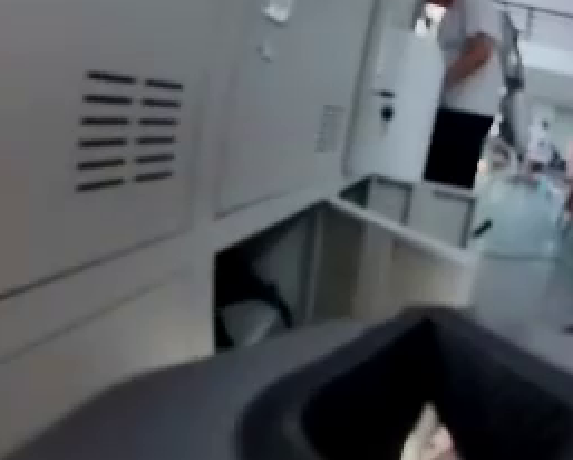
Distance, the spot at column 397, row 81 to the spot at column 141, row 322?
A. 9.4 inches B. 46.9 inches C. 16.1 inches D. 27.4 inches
D
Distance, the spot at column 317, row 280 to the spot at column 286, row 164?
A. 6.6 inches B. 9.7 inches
B
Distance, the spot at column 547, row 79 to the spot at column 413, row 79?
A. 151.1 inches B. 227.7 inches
B
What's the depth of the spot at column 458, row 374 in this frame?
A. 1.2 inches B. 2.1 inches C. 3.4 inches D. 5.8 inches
C
